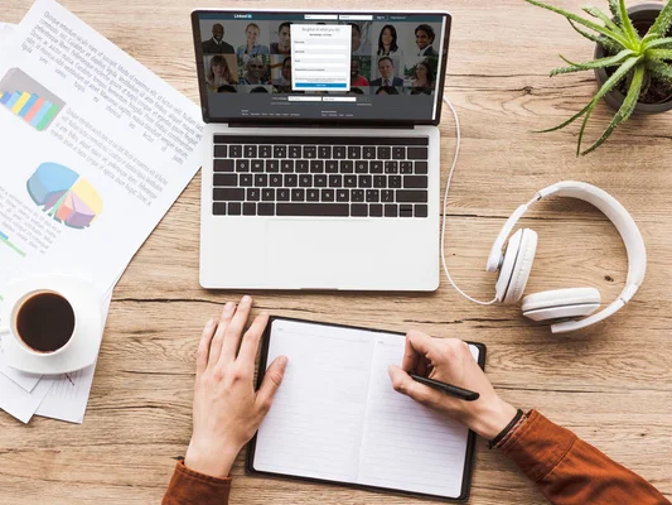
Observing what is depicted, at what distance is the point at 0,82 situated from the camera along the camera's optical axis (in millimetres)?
1041

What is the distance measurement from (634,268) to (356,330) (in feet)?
1.35

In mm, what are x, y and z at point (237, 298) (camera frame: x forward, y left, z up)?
(1033, 147, -69)

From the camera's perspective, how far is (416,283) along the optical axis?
3.33 feet

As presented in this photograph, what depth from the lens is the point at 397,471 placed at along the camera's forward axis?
3.32 feet

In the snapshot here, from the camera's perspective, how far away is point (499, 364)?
103cm

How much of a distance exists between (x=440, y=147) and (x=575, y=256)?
0.85ft

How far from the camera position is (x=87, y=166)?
1.04 m

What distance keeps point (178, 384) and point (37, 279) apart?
0.84 ft

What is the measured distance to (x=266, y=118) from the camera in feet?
3.29

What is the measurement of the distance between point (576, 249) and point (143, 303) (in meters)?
0.65

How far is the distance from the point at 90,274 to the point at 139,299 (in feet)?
0.27

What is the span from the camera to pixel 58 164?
1034mm

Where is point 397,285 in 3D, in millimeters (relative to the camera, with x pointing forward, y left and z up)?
(1014, -90, -49)

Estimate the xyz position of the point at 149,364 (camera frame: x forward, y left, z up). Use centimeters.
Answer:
(103, 28, -17)

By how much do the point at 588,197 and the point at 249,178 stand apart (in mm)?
498

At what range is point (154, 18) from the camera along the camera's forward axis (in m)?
1.05

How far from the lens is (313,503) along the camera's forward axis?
1.01 meters
